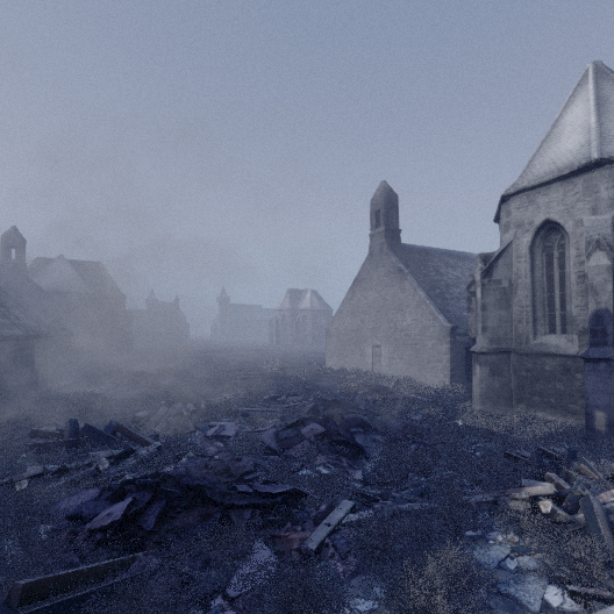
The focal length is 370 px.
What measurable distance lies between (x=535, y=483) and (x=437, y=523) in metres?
2.22

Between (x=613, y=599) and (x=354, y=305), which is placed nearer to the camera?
(x=613, y=599)

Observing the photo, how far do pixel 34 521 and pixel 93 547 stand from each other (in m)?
1.11

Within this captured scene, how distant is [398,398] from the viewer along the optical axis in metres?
14.4

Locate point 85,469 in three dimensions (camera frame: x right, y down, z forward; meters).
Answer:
(-4.08, 3.03, 7.08)

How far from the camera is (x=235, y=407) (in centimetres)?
1311

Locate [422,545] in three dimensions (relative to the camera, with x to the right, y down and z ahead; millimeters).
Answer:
(1576, 3247, 4790)

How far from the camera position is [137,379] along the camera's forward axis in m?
20.5

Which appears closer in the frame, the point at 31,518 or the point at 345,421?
the point at 31,518

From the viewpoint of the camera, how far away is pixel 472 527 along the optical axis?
5129mm

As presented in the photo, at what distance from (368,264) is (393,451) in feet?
63.7

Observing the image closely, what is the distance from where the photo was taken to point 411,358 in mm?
21072

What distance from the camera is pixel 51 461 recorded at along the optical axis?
792 centimetres

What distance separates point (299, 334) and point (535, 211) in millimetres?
67233

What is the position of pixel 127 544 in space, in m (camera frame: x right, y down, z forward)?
(-2.32, 3.11, 4.88)

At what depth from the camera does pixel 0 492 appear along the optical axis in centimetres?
638

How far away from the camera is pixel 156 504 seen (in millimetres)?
5097

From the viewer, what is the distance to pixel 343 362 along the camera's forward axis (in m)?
28.1

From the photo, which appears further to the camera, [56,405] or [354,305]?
[354,305]

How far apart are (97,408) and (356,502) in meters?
11.5

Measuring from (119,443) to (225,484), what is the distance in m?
3.67

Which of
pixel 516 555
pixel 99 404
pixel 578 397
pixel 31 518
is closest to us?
pixel 516 555

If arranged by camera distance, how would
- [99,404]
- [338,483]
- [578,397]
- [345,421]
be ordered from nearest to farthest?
[338,483] < [345,421] < [578,397] < [99,404]
